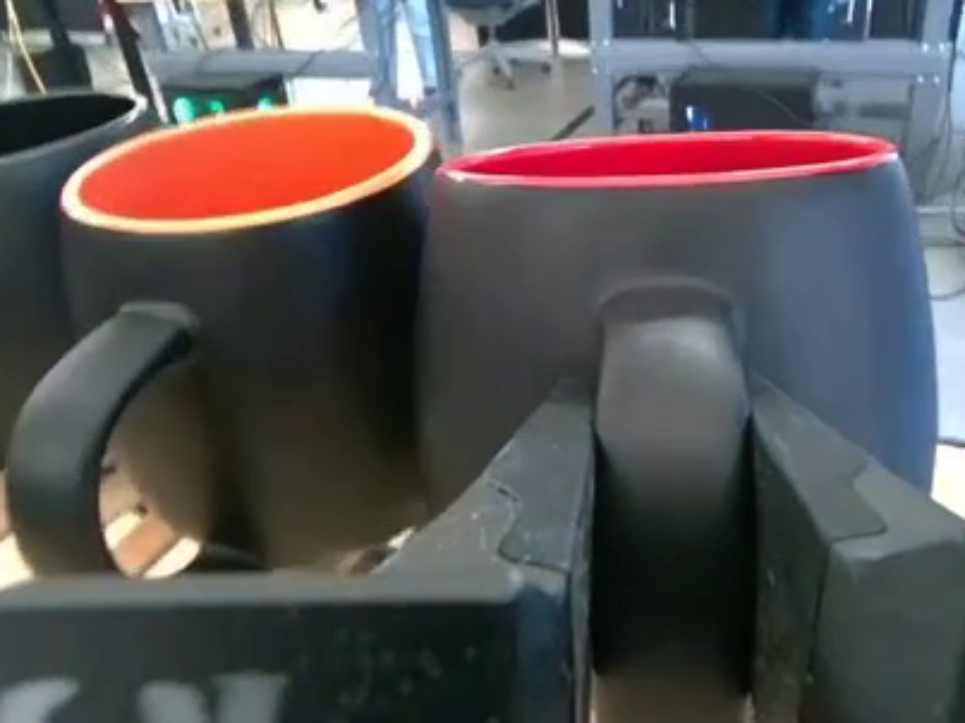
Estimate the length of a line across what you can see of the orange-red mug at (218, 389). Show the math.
Physical size ≈ 11.6 cm
Edge pixels: (213, 553), (228, 115)
Apparent size = √((228 − 213)² + (553 − 115)²) = 438 px
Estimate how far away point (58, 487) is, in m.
0.13
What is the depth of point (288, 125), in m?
0.21
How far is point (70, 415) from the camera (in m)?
0.14
